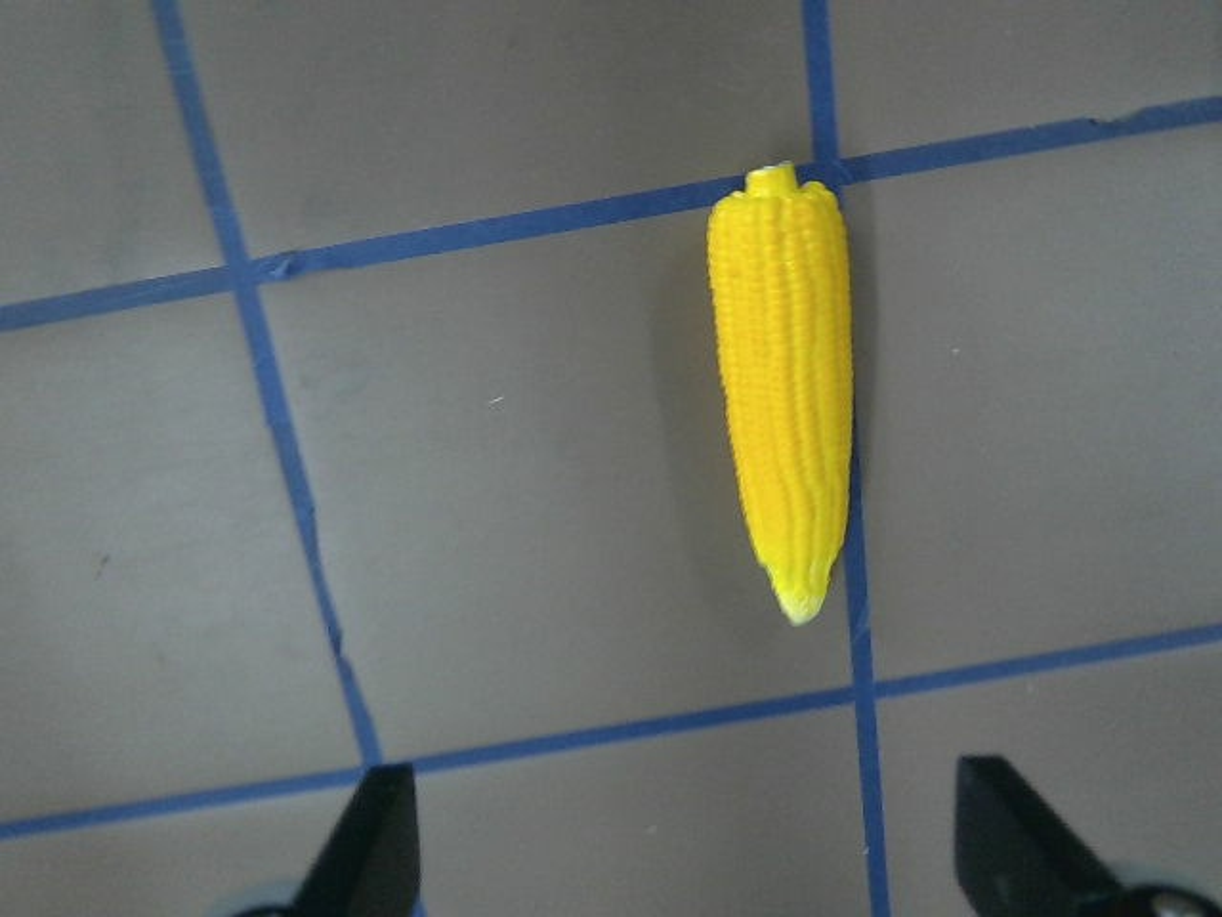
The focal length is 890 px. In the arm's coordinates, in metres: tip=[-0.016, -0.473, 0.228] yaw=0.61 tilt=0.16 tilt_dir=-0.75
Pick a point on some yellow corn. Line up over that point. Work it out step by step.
Yellow corn: pixel (778, 249)
Spot straight below the gripper: (627, 459)
Offset right in the picture ≈ 0.053 m
Offset up in the picture ≈ 0.088 m
Picture right, in the arm's axes = (cos(yaw), sin(yaw)) = (cos(0.61), sin(0.61)) = (0.820, 0.573)
Picture up, in the arm's axes = (-sin(yaw), cos(yaw)) = (-0.573, 0.820)
Move = offset right × picture right + offset up × picture up = 0.053 × (0.820, 0.573) + 0.088 × (-0.573, 0.820) = (-0.007, 0.103) m
Target = tip + move = (-0.016, -0.473) + (-0.007, 0.103) = (-0.023, -0.370) m
Length of the move = √((-0.007)² + 0.103²) = 0.103 m
Already lined up (within 0.02 m)? 0.103 ≥ 0.02, so no
